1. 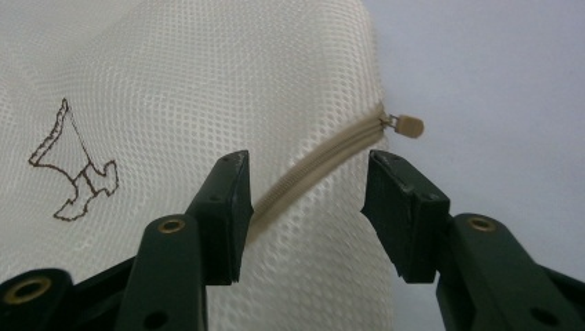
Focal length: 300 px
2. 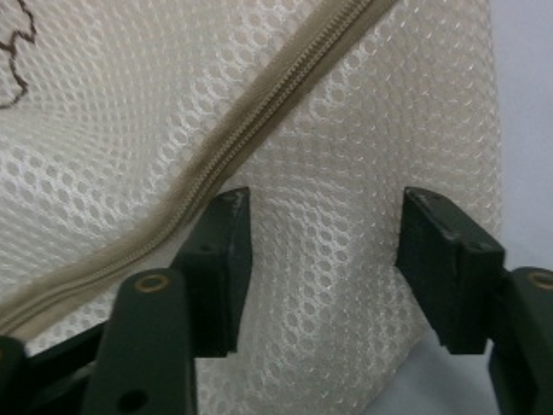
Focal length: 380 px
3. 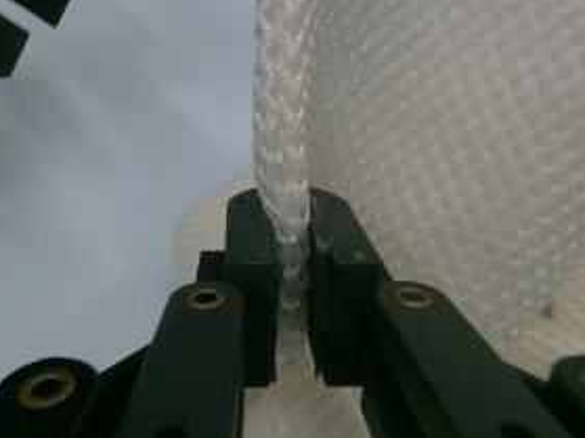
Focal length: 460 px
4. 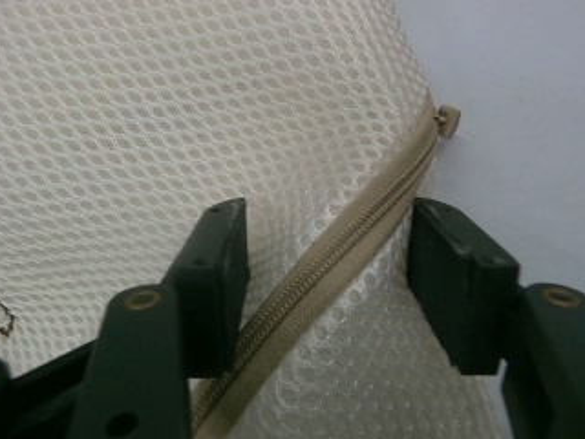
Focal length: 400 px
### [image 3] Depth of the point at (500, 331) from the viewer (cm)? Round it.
Approximately 15 centimetres

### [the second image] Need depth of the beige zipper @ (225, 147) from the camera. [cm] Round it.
Approximately 10 centimetres

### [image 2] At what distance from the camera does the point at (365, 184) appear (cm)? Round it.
Approximately 10 centimetres

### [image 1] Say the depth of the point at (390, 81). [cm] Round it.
Approximately 21 centimetres

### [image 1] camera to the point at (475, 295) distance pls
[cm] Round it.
Approximately 5 centimetres

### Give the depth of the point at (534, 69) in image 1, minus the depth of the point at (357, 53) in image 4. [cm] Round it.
9 centimetres

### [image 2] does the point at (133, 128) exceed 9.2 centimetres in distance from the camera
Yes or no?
Yes

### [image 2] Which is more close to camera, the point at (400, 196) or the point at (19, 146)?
The point at (400, 196)

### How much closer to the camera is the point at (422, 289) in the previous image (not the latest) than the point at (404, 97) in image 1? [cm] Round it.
12 centimetres

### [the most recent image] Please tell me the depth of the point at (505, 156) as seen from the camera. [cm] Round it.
Approximately 13 centimetres

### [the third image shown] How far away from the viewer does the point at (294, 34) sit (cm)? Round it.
Approximately 9 centimetres

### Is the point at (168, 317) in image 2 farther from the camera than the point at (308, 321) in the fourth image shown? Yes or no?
No

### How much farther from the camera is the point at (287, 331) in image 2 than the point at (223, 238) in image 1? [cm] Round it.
3 centimetres

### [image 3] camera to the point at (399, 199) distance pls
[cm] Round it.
Approximately 13 centimetres

